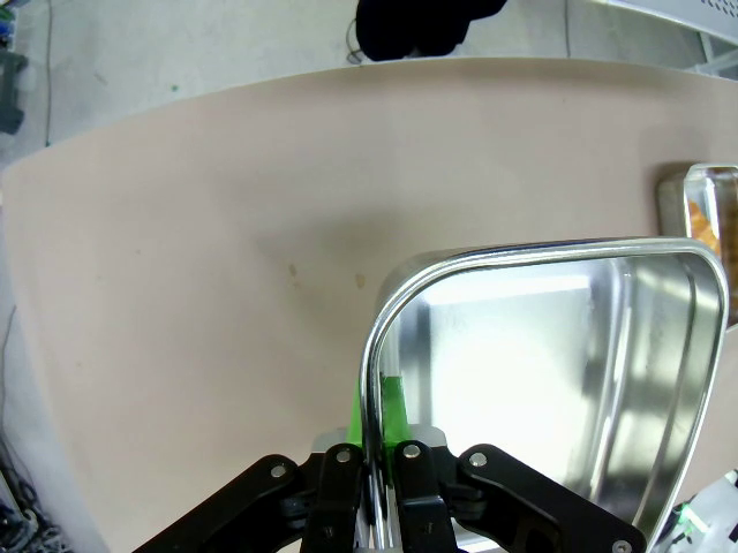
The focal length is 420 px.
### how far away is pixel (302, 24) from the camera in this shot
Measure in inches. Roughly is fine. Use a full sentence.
Relative to the camera, pixel (302, 24) sits at a depth of 46 inches.

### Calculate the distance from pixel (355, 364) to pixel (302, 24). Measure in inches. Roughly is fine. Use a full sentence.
From pixel (355, 364) to pixel (302, 24) it is 48 inches.

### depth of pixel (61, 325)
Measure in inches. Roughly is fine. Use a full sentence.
The range from the camera to pixel (61, 325) is 14 inches.

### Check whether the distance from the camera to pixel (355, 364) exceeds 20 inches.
no

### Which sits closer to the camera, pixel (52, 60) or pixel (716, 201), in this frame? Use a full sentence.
Comparing how far pixel (52, 60) and pixel (716, 201) are from the camera, the nearer is pixel (716, 201).

